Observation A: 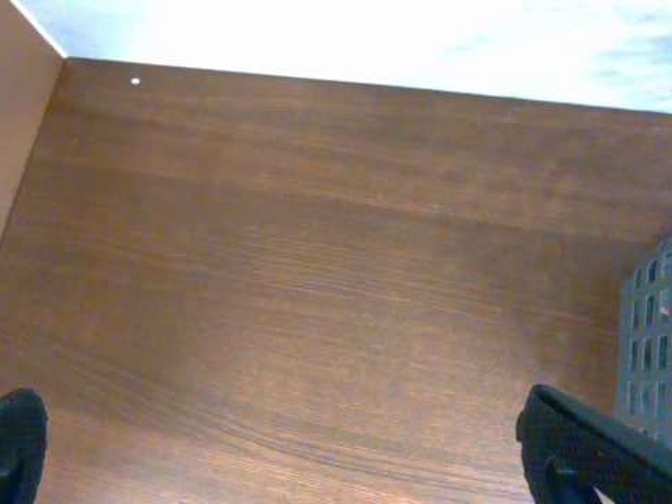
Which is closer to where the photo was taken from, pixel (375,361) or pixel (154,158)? Pixel (375,361).
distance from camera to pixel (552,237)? 484 mm.
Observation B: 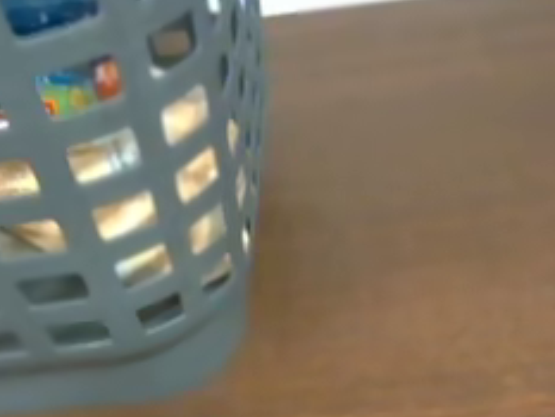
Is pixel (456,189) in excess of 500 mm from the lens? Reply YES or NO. NO.
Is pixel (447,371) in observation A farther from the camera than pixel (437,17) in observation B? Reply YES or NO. NO.
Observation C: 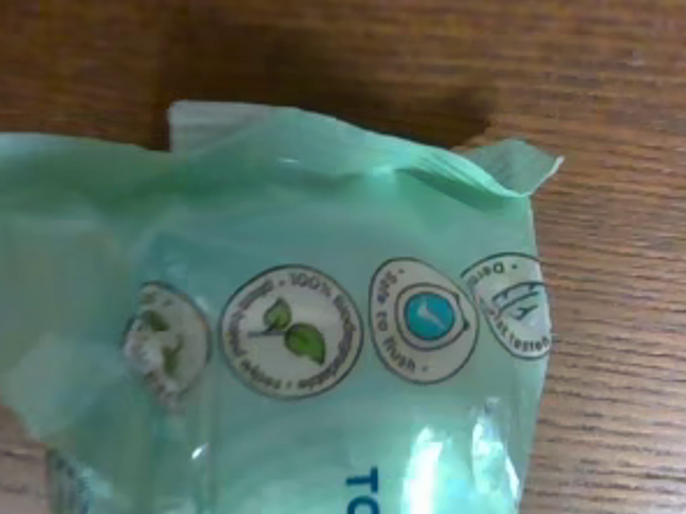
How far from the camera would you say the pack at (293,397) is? 79 mm.
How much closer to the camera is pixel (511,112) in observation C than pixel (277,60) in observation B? 429 mm.
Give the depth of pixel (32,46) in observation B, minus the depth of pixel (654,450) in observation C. 81 mm.
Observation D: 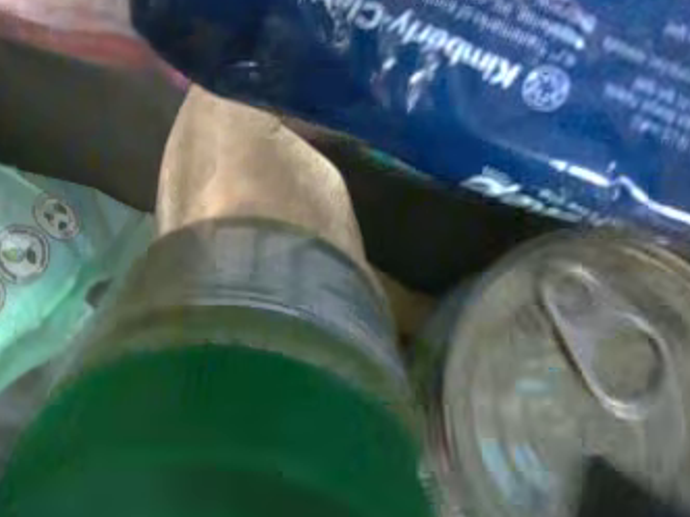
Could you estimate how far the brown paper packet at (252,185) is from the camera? 135 mm.
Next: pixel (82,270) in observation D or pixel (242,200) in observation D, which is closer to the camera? Pixel (242,200) in observation D.
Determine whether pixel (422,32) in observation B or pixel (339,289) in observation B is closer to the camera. Pixel (339,289) in observation B.
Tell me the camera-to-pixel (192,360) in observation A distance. 470 mm.
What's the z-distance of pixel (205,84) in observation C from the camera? 109 mm.
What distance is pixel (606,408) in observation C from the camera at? 123 mm.
